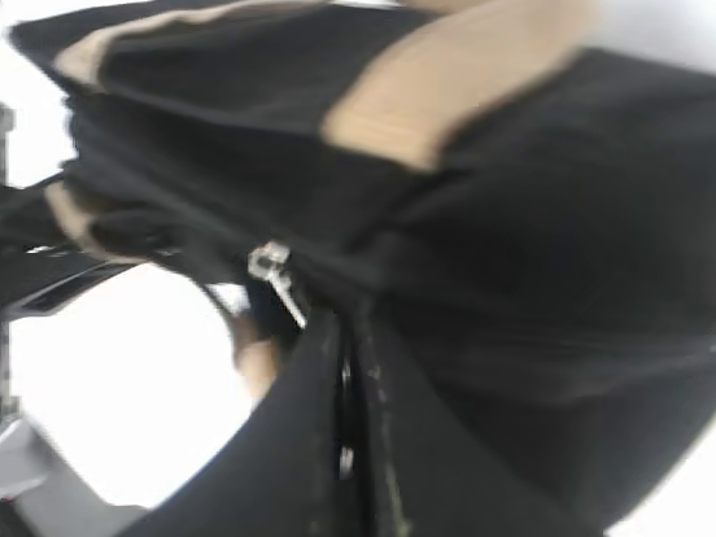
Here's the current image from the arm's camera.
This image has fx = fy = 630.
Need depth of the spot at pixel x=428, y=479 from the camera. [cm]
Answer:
7.0 cm.
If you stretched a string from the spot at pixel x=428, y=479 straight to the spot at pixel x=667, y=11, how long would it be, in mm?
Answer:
252 mm.
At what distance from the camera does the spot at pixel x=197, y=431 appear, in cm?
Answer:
45.1 cm.
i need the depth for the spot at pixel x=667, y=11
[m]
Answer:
0.254 m.
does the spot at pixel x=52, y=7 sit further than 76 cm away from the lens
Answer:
No.
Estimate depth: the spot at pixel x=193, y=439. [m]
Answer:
0.453 m.
